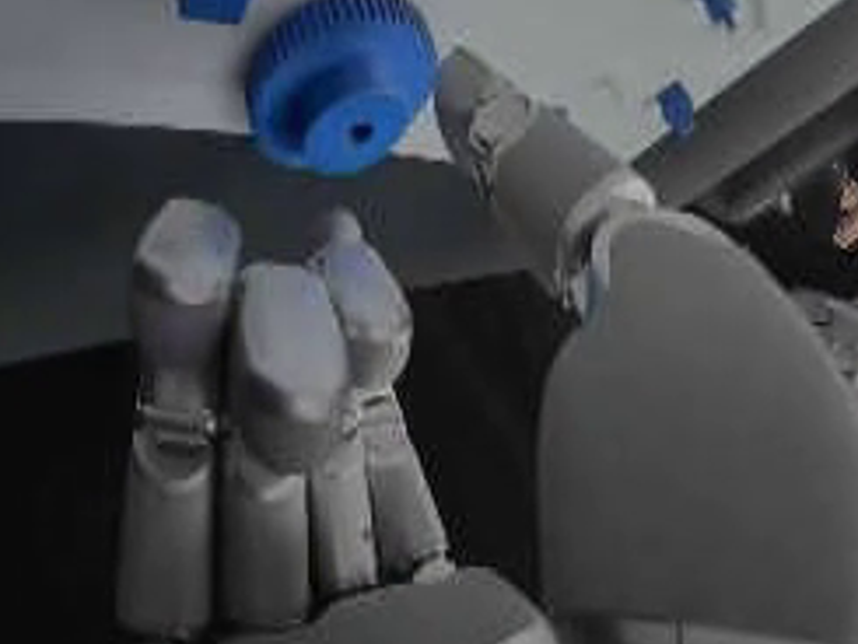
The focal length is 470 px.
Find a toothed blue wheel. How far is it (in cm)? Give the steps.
Location: (330, 92)
Opposite edges: (267, 154), (413, 8)
Size in the image = √((413 - 267)² + (154 - 8)²) = 206 px
Physical size ≈ 5.6 cm
Depth = focal length × physical size / size in the image = 470 × 5.6 / 206 = 12.8 cm
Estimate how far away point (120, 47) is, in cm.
9.3
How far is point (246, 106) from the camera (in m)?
0.124
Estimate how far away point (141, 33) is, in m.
0.093
